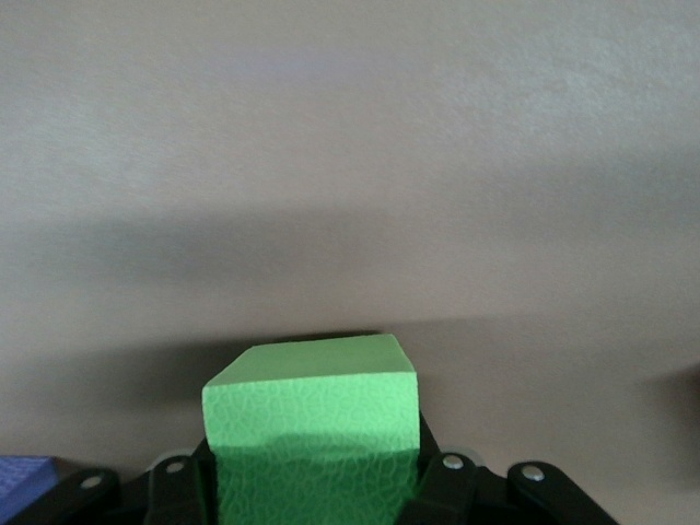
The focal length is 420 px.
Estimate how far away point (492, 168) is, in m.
0.165
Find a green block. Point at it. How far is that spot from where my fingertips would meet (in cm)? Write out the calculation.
Where the fingertips would meet: at (324, 418), depth ≈ 16.4 cm
Green block: at (312, 421), depth ≈ 11.0 cm
Forward = object depth − fingertip depth = 11.0 − 16.4 = -5.4 cm
Right of the fingertips ≈ 0.0 cm
Down from the fingertips ≈ -1.9 cm
Straight-line distance = √(forward² + right² + down²) = √((-5.4)² + 0.0² + (-1.9)²) = 5.7 cm
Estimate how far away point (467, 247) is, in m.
0.172
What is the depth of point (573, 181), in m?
0.164
